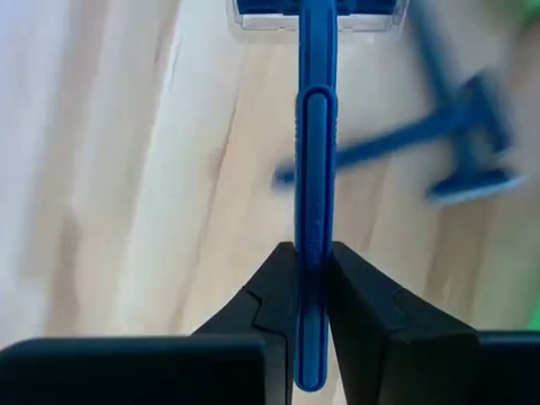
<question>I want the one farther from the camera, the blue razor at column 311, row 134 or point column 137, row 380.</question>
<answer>blue razor at column 311, row 134</answer>
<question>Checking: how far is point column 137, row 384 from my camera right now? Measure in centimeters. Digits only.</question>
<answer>3.6</answer>
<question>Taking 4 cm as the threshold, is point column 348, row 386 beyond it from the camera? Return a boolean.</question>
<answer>True</answer>
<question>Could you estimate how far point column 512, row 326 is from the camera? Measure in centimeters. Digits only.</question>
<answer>18.2</answer>
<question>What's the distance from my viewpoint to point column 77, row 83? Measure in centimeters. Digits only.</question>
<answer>23.8</answer>
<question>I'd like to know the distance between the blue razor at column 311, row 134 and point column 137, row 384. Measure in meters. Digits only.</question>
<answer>0.062</answer>
